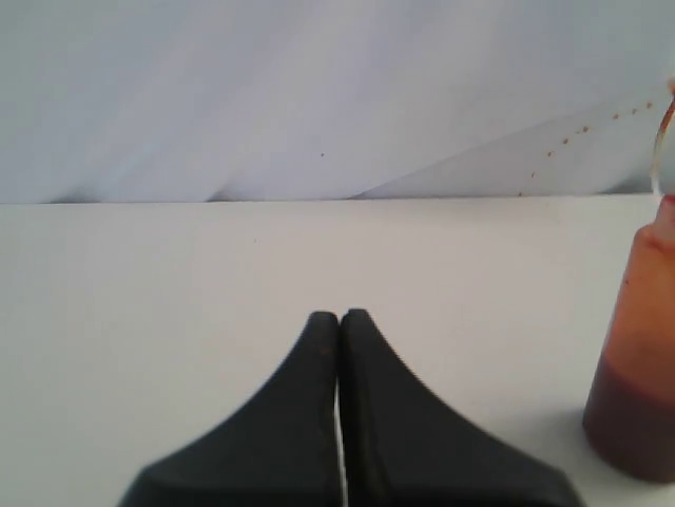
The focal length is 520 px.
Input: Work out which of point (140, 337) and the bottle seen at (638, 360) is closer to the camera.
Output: The bottle seen at (638, 360).
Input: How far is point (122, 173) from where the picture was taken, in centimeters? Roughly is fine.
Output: 64 centimeters.
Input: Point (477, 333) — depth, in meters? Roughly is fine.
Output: 0.46 meters.
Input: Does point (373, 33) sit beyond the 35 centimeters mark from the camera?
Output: Yep.
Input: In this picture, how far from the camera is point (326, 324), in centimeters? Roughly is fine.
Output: 12 centimeters.
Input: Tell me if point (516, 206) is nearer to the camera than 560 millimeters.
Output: Nope.
